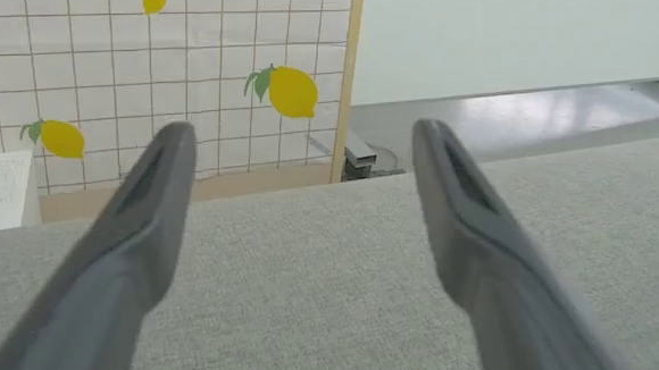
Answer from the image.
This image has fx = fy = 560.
What's the distance to the spot at pixel column 23, row 199 from the camera position? Round it. Answer: 63 cm
What's the distance to the spot at pixel column 403, row 10 from the camera position? Round it. Answer: 104 cm
What's the distance to the spot at pixel column 274, row 337 from the camera position? Round it. Answer: 23 cm
What's the distance to the spot at pixel column 242, row 218 from the camera position? Round it. Answer: 31 cm
What's the distance to the spot at pixel column 223, row 106 from the camera position? Round it. Answer: 80 cm
What's the distance to the spot at pixel column 602, row 249 from the camera position? Round it. Answer: 31 cm
